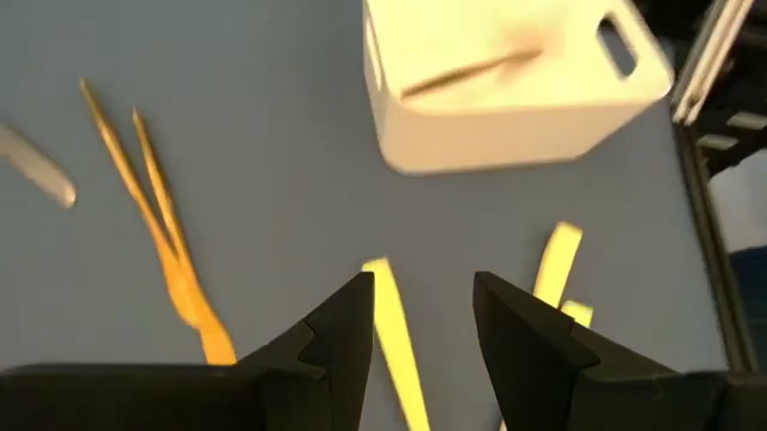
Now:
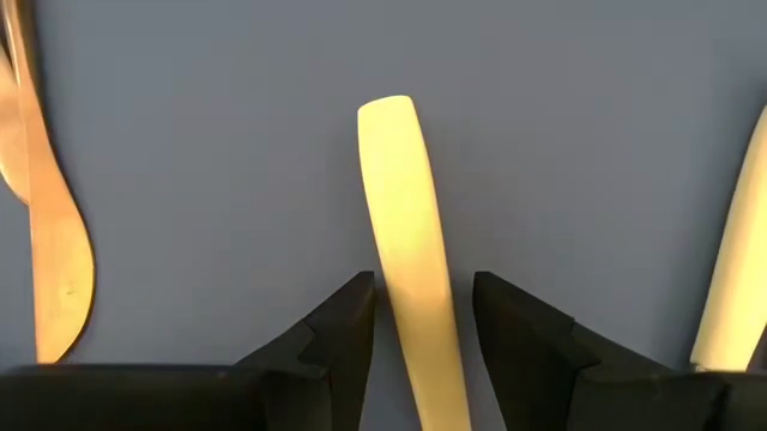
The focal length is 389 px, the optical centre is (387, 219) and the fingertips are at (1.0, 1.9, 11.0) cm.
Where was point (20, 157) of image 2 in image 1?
[187, 301]
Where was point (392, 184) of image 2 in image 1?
[387, 319]
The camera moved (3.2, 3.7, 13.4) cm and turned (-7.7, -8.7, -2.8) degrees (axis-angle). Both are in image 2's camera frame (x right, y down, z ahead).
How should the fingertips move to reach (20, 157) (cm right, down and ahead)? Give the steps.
Match in image 1: (187, 301)
Lens distortion: small
With the camera's turn undone = (187, 301) rotated by (7.7, 8.7, 2.8) degrees = (257, 236)
Disparity in x = 257 - 20 = 237 px
Pixels from centre = 257 - 387 = -130 px
Depth = (focal length × move right - pixels from centre × move ahead) / disparity = (389 × 3.2 - (-130) × 13.4) / 237 = (1244.8 - (-1742)) / 237 = 2986.8 / 237 = 12.6 cm
Right of the camera = (x - centre x) × depth / focal length = (20 - 387) × 12.6 / 389 = -11.9 cm
Down from the camera = (y - centre y) × depth / focal length = (157 - 219) × 12.6 / 389 = -2.0 cm
From the fingertips = (right, down, depth) - fingertips = (-11.9, -2.0, 12.6) - (1.0, 1.9, 11.0) = (-12.9, -3.9, 1.6) cm
If I closed now, would that point be between the fingertips? no
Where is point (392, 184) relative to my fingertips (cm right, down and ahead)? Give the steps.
Match in image 1: (387, 319)
Lens distortion: small
With the camera's turn undone = (387, 319) rotated by (7.7, 8.7, 2.8) degrees = (442, 267)
Disparity in y = 267 - 184 = 83 px
Pixels from centre = 267 - 219 = 48 px
Depth = (focal length × move down - pixels from centre × move ahead) / disparity = (389 × 3.7 - 48 × 13.4) / 83 = (1439.3 - 643.2) / 83 = 796.1 / 83 = 9.6 cm
Right of the camera = (x - centre x) × depth / focal length = (392 - 387) × 9.6 / 389 = 0.1 cm
Down from the camera = (y - centre y) × depth / focal length = (184 - 219) × 9.6 / 389 = -0.9 cm
From the fingertips = (right, down, depth) - fingertips = (0.1, -0.9, 9.6) - (1.0, 1.9, 11.0) = (-0.9, -2.8, -1.4) cm
If I closed now, would that point be between the fingertips? no
